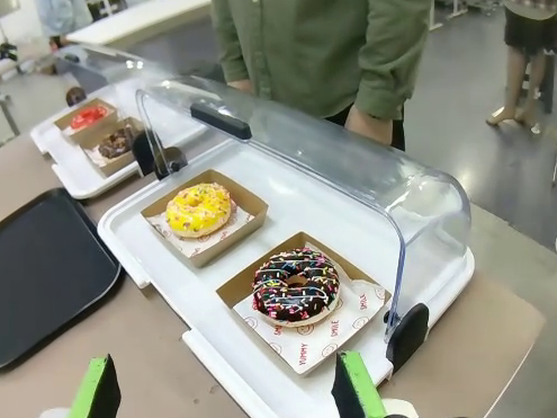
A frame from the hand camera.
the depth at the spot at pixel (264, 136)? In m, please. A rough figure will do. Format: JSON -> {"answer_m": 0.35}
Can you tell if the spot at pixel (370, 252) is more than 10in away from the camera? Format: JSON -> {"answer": true}
